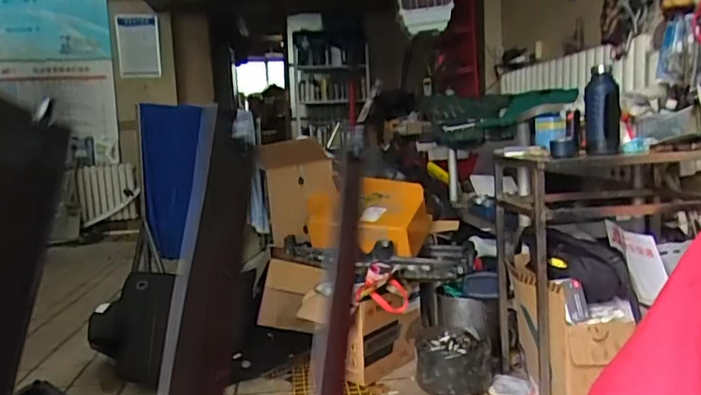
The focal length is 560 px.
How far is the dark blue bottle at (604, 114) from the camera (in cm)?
167.2
